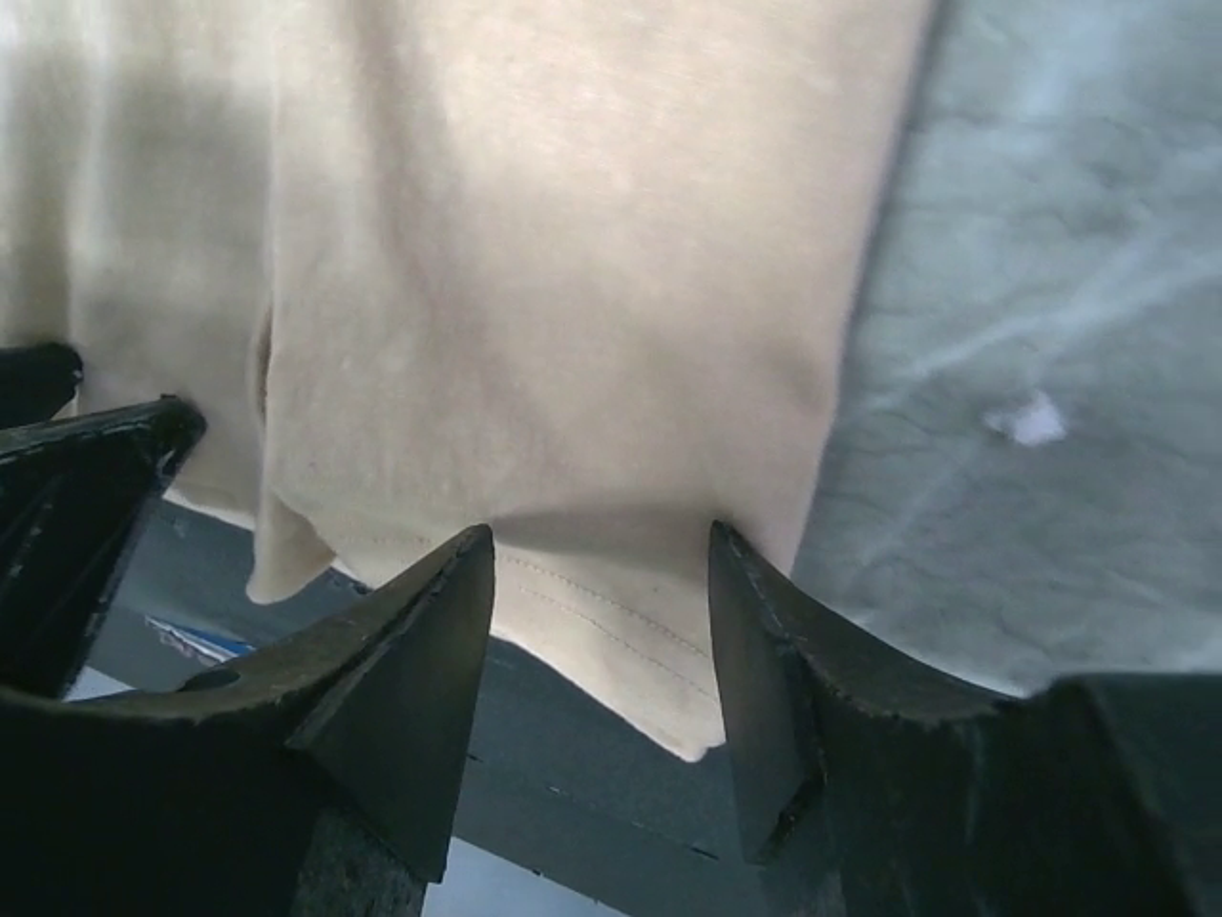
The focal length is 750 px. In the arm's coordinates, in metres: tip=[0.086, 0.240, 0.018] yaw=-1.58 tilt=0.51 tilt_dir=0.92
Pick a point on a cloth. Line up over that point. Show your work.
Cloth: pixel (503, 262)
Going straight down, the gripper lands at: (615, 526)
Offset right in the image ≈ -0.023 m
Offset up in the image ≈ 0.052 m
Image right, in the arm's axes = (cos(yaw), sin(yaw)) = (cos(-1.58), sin(-1.58)) = (-0.009, -1.000)
Image up, in the arm's axes = (-sin(yaw), cos(yaw)) = (1.000, -0.009)
Move = offset right × image right + offset up × image up = -0.023 × (-0.009, -1.000) + 0.052 × (1.000, -0.009) = (0.052, 0.023) m
Goal = tip + move = (0.086, 0.240) + (0.052, 0.023) = (0.138, 0.263) m
Distance to move = √(0.052² + 0.023²) = 0.057 m
Lined up to begin with (within 0.02 m)? 0.057 ≥ 0.02, so no
